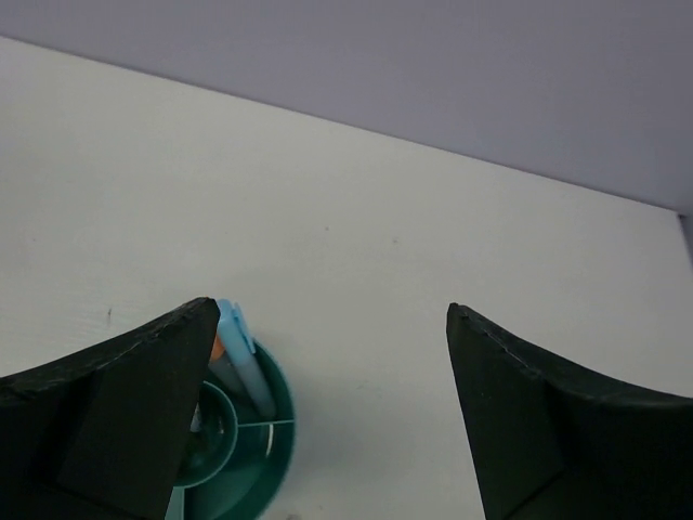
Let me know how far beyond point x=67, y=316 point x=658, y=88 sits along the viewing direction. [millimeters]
110 mm
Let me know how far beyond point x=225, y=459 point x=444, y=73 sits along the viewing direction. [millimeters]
200 mm
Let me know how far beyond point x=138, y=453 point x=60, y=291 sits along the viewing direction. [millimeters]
263 mm
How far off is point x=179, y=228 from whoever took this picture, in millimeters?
413 mm
